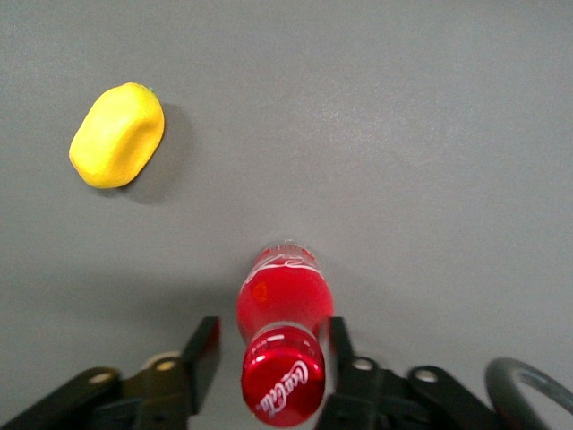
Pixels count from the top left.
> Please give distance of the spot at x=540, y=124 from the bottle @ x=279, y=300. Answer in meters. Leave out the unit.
0.275
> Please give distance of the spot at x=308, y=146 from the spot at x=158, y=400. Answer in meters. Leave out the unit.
0.220
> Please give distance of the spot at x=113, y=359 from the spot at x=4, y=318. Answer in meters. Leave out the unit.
0.092
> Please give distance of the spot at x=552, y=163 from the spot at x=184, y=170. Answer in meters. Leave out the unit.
0.303
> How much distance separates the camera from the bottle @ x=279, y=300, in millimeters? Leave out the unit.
146
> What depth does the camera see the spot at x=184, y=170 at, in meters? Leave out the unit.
0.274
